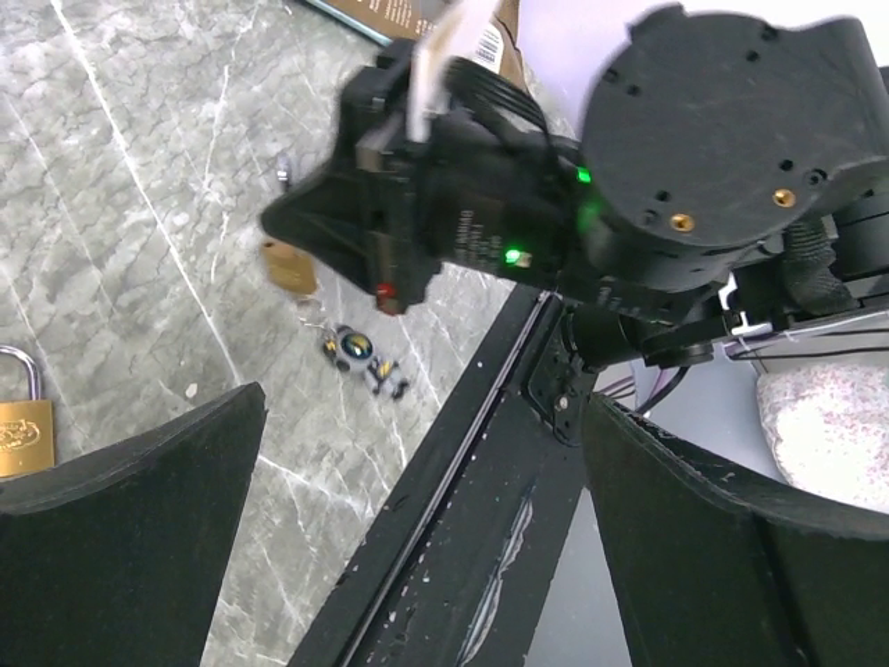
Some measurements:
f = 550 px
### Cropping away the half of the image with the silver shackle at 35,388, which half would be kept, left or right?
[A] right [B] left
A

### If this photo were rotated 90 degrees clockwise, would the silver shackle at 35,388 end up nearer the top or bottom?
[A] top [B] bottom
A

